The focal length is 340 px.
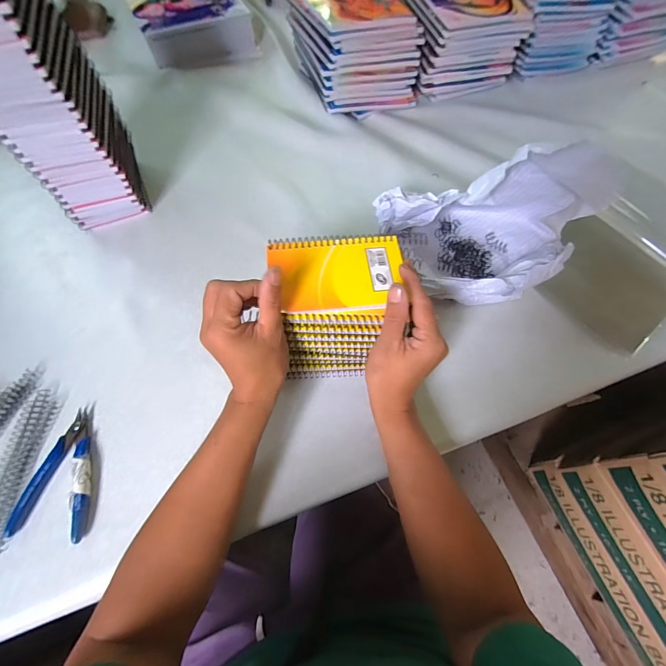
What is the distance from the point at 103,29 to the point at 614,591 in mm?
1613

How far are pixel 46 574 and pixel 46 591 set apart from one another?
0.043 feet

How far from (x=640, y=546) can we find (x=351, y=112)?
0.97 m

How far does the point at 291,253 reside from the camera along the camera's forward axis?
0.33m

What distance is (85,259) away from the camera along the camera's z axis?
0.47 metres

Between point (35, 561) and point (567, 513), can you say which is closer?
point (35, 561)

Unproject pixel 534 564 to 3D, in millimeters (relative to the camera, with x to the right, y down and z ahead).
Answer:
(590, 678, 997)

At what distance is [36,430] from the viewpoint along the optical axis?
14.38 inches

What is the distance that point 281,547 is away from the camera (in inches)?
19.85

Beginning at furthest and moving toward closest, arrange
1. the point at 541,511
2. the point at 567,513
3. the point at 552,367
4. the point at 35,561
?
1. the point at 541,511
2. the point at 567,513
3. the point at 552,367
4. the point at 35,561

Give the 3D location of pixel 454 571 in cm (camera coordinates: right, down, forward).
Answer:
(10.1, 19.9, 28.4)

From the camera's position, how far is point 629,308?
1.361 feet

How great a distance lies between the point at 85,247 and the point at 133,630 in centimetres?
45.6

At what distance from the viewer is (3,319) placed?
1.368 ft

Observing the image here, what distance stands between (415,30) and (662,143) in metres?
0.46

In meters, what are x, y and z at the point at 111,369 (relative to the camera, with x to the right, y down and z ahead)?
(-0.258, 0.043, 0.398)

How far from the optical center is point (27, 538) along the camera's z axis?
0.32 meters

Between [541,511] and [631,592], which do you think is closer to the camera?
[631,592]

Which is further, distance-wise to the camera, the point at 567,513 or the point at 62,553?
the point at 567,513

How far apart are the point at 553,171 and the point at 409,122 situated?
310mm

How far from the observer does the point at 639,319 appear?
414 millimetres

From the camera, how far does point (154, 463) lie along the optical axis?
0.35 m

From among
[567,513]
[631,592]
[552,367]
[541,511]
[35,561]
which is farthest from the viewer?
[541,511]
